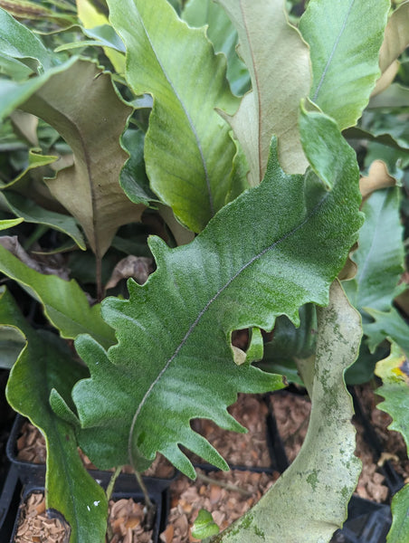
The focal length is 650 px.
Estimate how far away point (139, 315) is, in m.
0.29
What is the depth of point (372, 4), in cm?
29.3
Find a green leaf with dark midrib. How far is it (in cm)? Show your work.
Pixel: (212, 308)
Edge pixels: (92, 460), (350, 150)
Apparent size = sqrt((350 - 92)**2 + (460 - 150)**2) = 403 px
Actual size ~ 18.0 cm
Distance = focal length * actual size / apparent size = 650 * 18.0 / 403 = 29.0 cm
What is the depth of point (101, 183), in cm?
32.0
